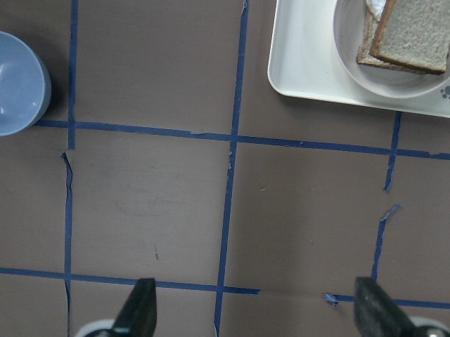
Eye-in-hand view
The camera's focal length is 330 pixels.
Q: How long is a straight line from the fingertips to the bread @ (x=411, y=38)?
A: The Euclidean distance from the gripper fingertips to the bread @ (x=411, y=38) is 43.5 cm.
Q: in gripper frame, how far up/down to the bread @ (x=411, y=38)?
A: In the gripper's own frame, the vertical correction needed to align with the bread @ (x=411, y=38) is 20.5 cm up.
